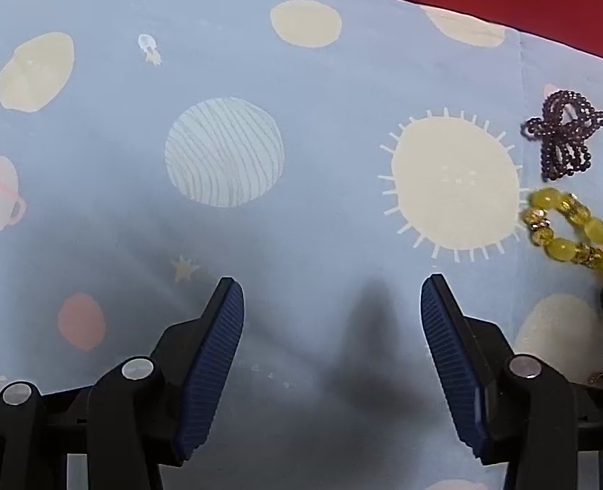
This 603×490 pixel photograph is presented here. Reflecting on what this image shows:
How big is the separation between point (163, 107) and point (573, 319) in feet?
0.635

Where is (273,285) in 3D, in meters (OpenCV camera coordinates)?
(-0.010, 0.014, 0.150)

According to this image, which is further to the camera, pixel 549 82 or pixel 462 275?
pixel 549 82

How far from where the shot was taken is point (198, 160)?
6.29 inches

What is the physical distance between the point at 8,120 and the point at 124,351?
0.113 meters

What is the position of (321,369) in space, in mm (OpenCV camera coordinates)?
(6, 43, 143)

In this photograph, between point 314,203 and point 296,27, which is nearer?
point 314,203

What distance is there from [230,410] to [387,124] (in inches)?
5.00

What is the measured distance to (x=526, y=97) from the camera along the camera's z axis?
0.188m

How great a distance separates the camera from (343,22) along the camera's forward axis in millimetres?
188

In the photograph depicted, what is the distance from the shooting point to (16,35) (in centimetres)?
16.7

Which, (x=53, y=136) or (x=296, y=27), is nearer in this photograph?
(x=53, y=136)

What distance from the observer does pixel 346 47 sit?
18.4cm

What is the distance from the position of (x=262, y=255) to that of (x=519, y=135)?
0.131 meters

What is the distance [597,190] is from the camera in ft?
0.580

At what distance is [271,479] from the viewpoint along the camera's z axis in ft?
0.428

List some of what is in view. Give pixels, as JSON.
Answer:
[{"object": "yellow bead bracelet", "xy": [568, 223]}, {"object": "purple bead bracelet", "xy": [564, 132]}]

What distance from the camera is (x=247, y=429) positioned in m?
0.135
